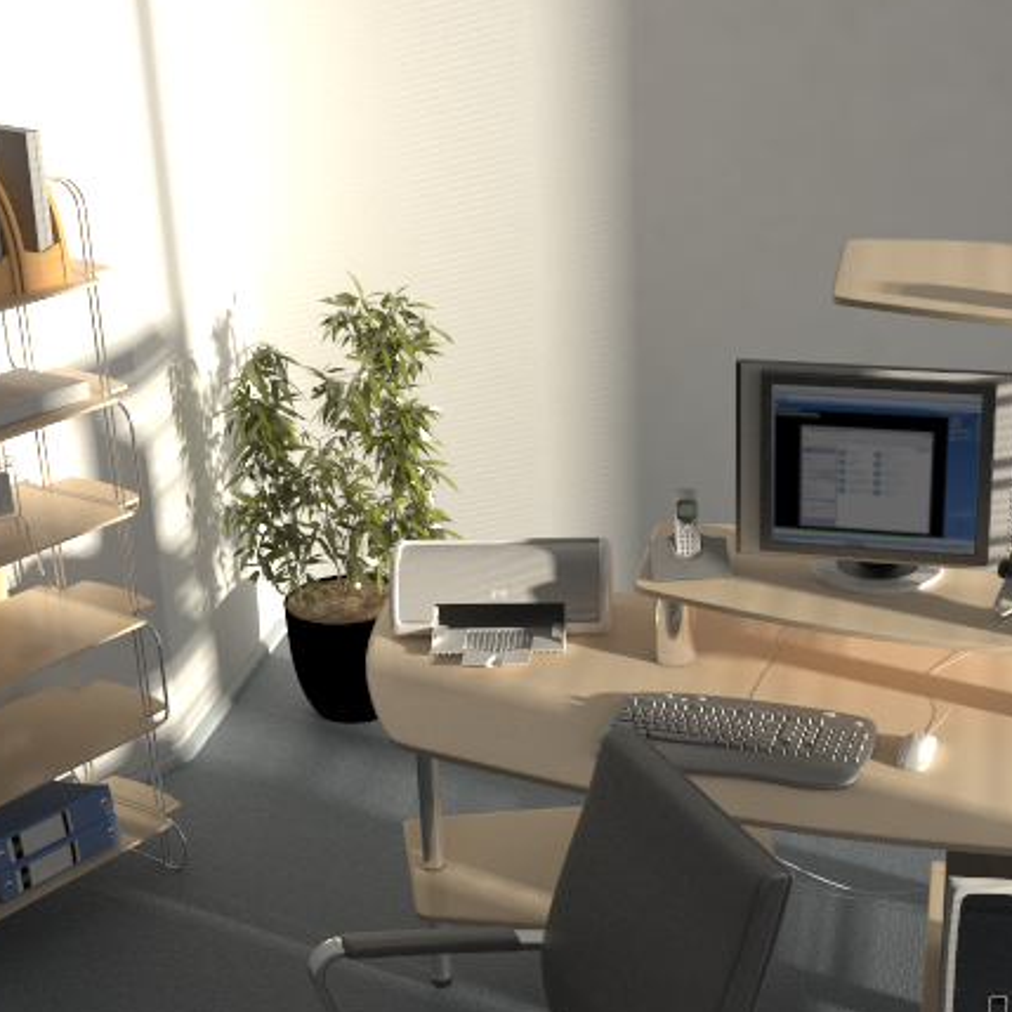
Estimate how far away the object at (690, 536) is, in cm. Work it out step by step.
Edge pixels: (688, 487), (688, 579)
Actual span ≈ 17.5 cm
Apparent span = 579 − 487 = 92 px
Focal length ≈ 2090 px
Depth = focal length × actual span ÷ apparent span = 2090 × 17.5 ÷ 92 = 397.6 cm
